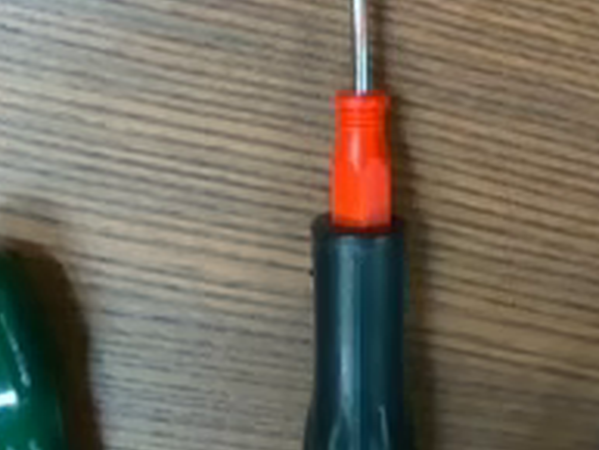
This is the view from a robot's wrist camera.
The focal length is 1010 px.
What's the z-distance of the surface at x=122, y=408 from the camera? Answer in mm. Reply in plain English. That's 210 millimeters.
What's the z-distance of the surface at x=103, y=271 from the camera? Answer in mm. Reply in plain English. That's 201 millimeters.
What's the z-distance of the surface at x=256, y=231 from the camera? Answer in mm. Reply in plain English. That's 197 millimeters.
